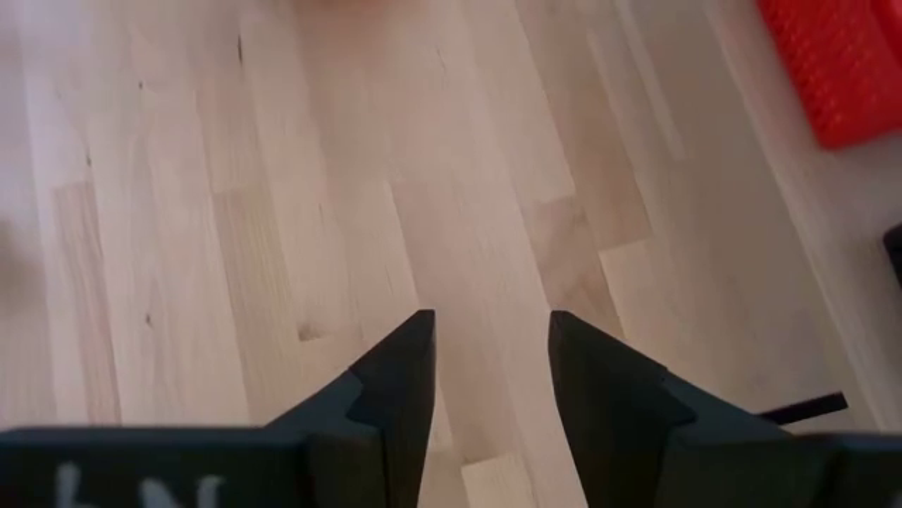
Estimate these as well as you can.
TCP centering move for the red basket at (837, 35): 5.6 inches to the right, 2.9 inches up
forward TCP travel left to the red basket at (837, 35): 4.1 inches
